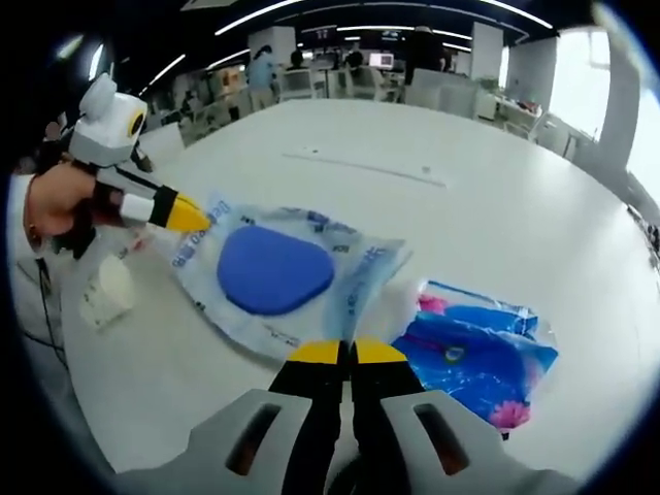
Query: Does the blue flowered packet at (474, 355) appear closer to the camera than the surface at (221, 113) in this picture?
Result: Yes.
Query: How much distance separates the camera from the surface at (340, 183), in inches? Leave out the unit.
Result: 11.7
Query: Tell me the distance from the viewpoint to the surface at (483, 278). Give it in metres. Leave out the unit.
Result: 0.177
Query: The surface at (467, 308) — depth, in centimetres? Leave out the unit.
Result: 15.2
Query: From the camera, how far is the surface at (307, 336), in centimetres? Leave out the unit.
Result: 13.6
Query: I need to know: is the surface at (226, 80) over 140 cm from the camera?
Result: Yes.
